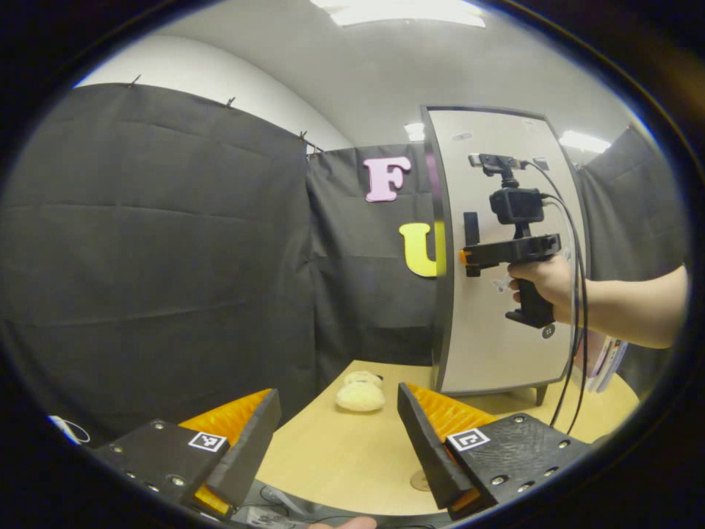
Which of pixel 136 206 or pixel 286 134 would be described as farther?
pixel 286 134

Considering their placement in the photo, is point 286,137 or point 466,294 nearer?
point 466,294

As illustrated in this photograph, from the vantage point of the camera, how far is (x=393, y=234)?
4.497 ft

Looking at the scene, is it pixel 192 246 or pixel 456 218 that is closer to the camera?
pixel 456 218

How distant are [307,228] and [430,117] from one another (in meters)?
0.962

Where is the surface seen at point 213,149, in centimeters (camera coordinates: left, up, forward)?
(59.2, 57.8, 77.6)

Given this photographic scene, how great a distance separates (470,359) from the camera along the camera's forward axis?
0.502 metres

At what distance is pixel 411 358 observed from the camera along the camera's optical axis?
1165 millimetres

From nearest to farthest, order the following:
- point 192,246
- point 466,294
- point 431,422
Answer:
point 431,422 → point 466,294 → point 192,246

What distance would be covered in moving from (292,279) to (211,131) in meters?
0.943

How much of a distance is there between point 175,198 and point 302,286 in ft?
2.663

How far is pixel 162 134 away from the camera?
1.780 feet

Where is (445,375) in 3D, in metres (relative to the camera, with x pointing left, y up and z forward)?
(-0.253, -0.328, 0.525)

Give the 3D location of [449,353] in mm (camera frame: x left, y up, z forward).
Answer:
(-249, -253, 522)

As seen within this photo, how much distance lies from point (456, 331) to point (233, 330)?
83.5cm

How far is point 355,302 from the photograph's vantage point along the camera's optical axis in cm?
127.5

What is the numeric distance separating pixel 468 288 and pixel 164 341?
95.9 cm

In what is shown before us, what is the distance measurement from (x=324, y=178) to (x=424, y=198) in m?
0.671

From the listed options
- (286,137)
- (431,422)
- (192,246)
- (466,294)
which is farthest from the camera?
(286,137)

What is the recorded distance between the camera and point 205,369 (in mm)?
704

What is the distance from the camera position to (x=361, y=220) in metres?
1.424

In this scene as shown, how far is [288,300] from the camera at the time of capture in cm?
114.6

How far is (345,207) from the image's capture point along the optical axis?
4.770 ft
